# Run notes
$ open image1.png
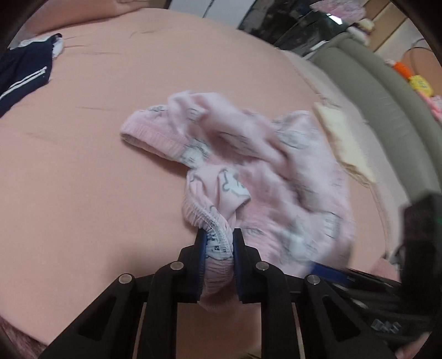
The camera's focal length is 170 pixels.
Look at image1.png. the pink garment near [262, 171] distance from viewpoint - 15.6 centimeters.
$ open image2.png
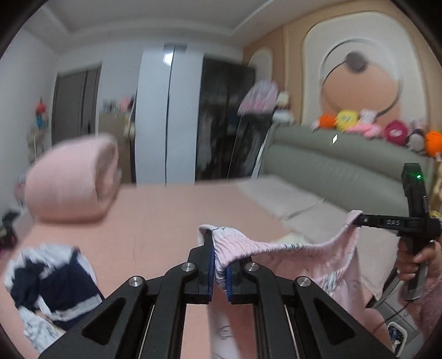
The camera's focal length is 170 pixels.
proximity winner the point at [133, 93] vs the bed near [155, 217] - The bed near [155, 217].
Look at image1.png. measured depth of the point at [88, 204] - 12.5 centimeters.
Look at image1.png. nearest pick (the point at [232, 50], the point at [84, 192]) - The point at [84, 192].
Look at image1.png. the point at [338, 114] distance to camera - 50.7 centimeters.
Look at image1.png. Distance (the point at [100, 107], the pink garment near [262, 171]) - 22.4 centimeters.
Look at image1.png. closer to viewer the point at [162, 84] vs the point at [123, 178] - The point at [123, 178].
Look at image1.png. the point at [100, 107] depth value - 17.2 centimeters.
